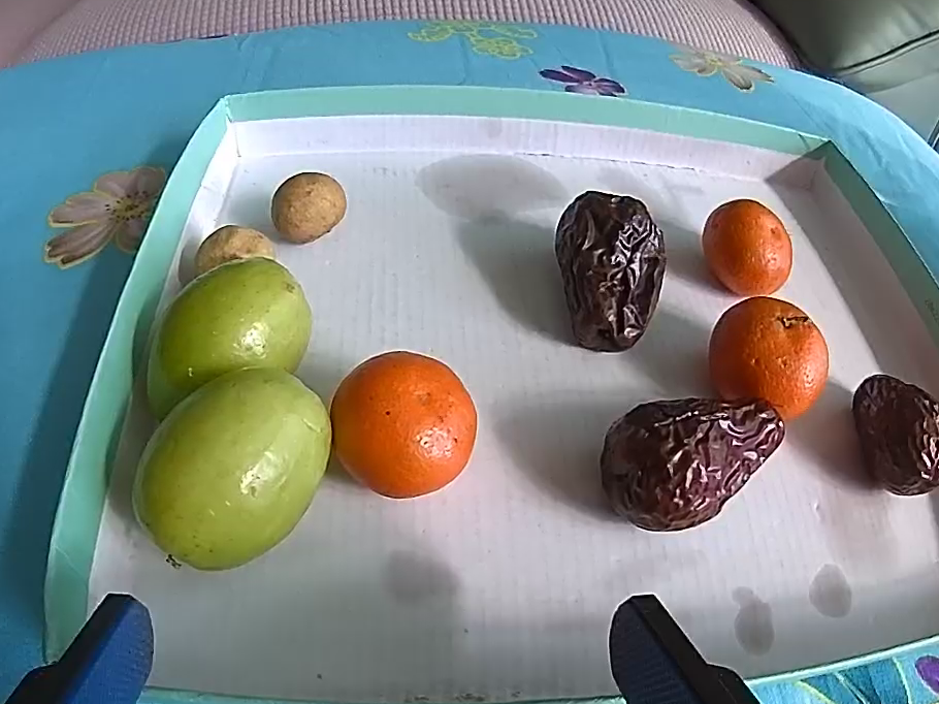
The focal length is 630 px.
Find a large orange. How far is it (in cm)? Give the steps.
Position in the image: (406, 421)
Edge pixels: (403, 352), (403, 497)
Size in pixels = 497 - 352 = 145 px
True size ≈ 3.4 cm
Depth = focal length * true size / size in pixels = 630 * 3.4 / 145 = 14.8 cm
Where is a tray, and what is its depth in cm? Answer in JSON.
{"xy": [468, 598], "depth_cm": 14.8}
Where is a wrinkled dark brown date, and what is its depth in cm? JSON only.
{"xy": [675, 458], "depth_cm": 13.9}
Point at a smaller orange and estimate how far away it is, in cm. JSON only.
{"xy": [743, 240], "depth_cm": 18.3}
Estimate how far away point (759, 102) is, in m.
0.30
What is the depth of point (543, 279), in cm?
20.7
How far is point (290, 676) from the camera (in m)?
0.14
